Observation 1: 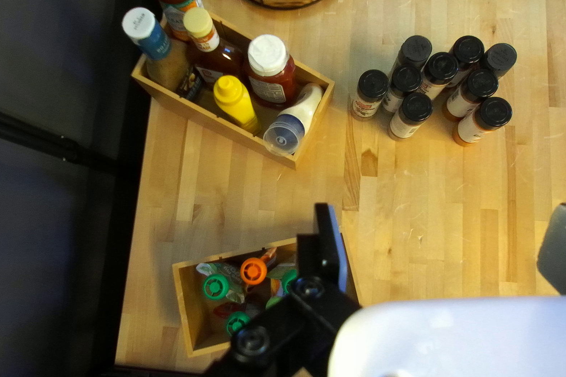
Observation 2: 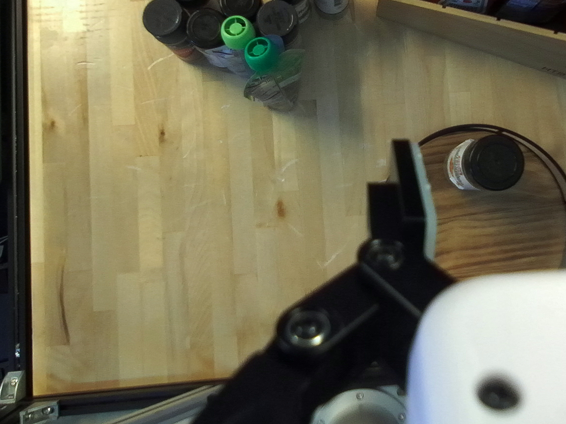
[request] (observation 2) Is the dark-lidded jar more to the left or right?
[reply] left
